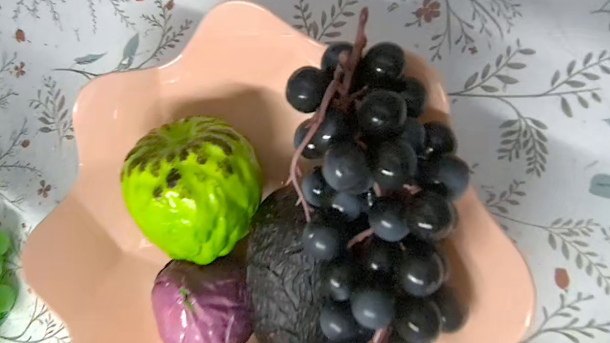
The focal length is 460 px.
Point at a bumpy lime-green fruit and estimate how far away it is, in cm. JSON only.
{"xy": [190, 178], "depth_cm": 22.0}
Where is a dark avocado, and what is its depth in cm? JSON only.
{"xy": [281, 269], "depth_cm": 22.2}
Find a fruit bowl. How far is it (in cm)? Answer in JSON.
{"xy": [90, 258], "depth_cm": 27.4}
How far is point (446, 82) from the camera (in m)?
0.259
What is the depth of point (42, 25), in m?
0.361
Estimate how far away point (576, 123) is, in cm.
23.7
